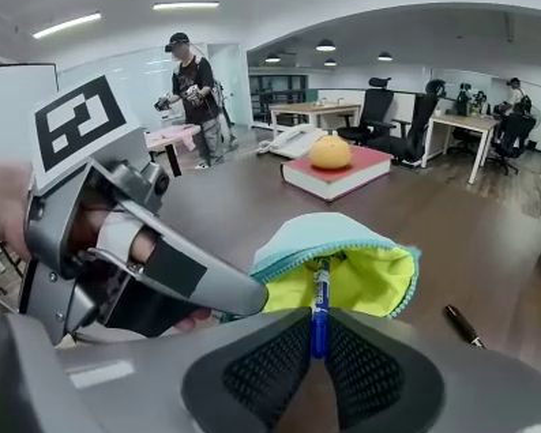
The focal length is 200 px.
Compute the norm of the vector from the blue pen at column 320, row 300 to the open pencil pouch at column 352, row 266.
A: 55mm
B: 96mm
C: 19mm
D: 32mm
A
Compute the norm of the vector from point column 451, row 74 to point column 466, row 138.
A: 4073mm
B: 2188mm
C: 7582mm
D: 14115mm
B
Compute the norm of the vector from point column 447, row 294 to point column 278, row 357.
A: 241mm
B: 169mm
A
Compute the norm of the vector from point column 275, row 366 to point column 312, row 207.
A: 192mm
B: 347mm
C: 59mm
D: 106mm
B
